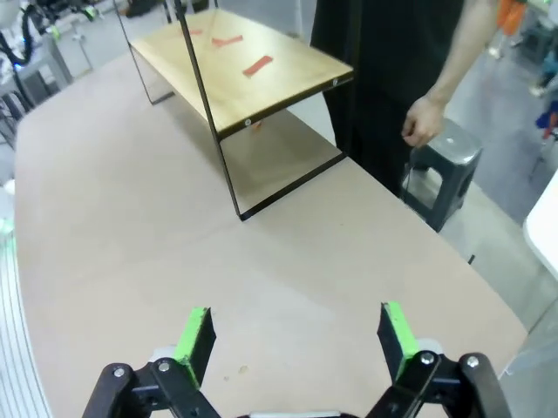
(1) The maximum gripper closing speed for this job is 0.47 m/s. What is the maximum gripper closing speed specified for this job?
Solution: The maximum gripper closing speed specified is 0.47 m/s.
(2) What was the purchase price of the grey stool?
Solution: Cannot be determined from the photo.
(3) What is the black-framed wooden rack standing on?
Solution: The table.
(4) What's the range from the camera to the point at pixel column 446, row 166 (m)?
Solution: 1.061 m
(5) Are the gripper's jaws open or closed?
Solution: Open.
